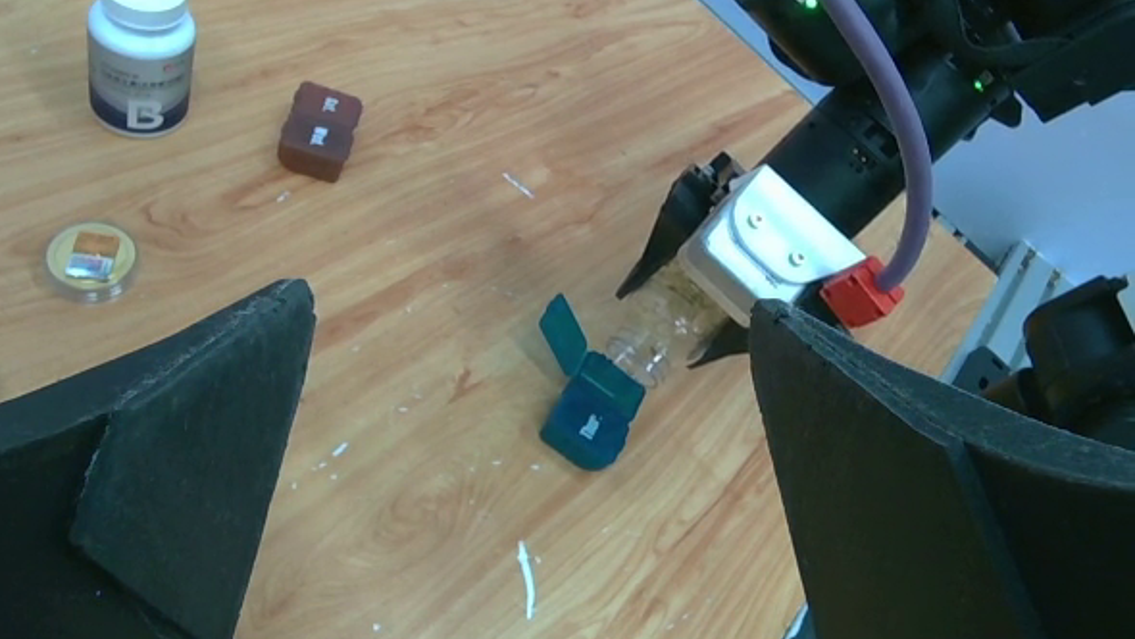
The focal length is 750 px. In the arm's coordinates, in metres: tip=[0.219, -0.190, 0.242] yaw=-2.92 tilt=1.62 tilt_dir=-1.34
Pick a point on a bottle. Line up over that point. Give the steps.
Bottle: at (141, 24)
Spot straight below the gripper: (321, 610)
Offset right in the picture ~ -0.150 m
Offset up in the picture ~ 0.223 m
Picture right, in the arm's axes = (cos(yaw), sin(yaw)) = (cos(-2.92), sin(-2.92)) = (-0.976, -0.220)
Picture up, in the arm's axes = (-sin(yaw), cos(yaw)) = (0.220, -0.976)
Move = offset right * picture right + offset up * picture up = -0.150 * (-0.976, -0.220) + 0.223 * (0.220, -0.976) = (0.195, -0.185) m
New position = tip + move = (0.219, -0.190) + (0.195, -0.185) = (0.414, -0.375) m
Length of the move = sqrt(0.195**2 + (-0.185)**2) = 0.269 m
Already lined up (within 0.02 m)? 0.269 >= 0.02, so no
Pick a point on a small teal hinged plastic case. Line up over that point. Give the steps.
Small teal hinged plastic case: at (589, 418)
Spot straight below the gripper: (321, 610)
Offset right in the picture ~ 0.115 m
Offset up in the picture ~ 0.100 m
Picture right, in the arm's axes = (cos(yaw), sin(yaw)) = (cos(-2.92), sin(-2.92)) = (-0.976, -0.220)
Picture up, in the arm's axes = (-sin(yaw), cos(yaw)) = (0.220, -0.976)
Move = offset right * picture right + offset up * picture up = 0.115 * (-0.976, -0.220) + 0.100 * (0.220, -0.976) = (-0.090, -0.123) m
New position = tip + move = (0.219, -0.190) + (-0.090, -0.123) = (0.129, -0.313) m
Length of the move = sqrt((-0.090)**2 + (-0.123)**2) = 0.152 m
Already lined up (within 0.02 m)? 0.152 >= 0.02, so no
